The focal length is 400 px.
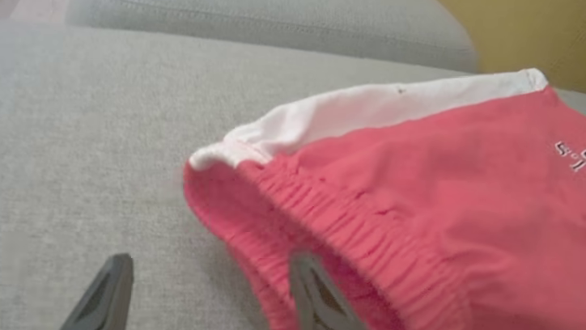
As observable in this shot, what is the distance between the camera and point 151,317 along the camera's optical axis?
119mm

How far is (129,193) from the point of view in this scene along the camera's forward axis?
15.7 cm

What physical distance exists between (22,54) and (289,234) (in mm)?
213

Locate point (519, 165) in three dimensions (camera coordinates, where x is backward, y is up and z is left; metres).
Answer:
(-0.212, -0.002, -0.105)

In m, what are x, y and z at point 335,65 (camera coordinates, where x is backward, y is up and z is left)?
(-0.328, 0.074, -0.030)

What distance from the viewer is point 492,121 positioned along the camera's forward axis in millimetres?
250

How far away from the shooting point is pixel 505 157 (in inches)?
8.36

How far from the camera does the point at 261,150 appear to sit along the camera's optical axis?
0.450ft

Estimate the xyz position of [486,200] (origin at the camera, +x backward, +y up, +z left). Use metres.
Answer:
(-0.150, -0.013, -0.065)

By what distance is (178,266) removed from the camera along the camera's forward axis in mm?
137

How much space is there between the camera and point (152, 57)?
26.4cm

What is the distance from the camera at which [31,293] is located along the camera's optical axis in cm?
11.2

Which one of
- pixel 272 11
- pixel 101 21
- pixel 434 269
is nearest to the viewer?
pixel 434 269

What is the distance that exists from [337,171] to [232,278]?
5.3cm

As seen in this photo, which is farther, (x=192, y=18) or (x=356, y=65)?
(x=192, y=18)

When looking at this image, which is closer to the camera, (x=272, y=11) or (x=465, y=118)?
(x=465, y=118)

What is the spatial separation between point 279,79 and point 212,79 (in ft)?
0.155

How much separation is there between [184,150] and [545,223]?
14.9 cm

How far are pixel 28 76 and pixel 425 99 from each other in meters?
0.224

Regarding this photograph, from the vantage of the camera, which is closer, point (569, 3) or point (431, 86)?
point (431, 86)

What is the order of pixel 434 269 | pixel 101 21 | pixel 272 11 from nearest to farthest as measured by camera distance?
pixel 434 269 → pixel 101 21 → pixel 272 11

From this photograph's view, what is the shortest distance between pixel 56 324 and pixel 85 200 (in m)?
0.055

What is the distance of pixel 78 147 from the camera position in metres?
0.171
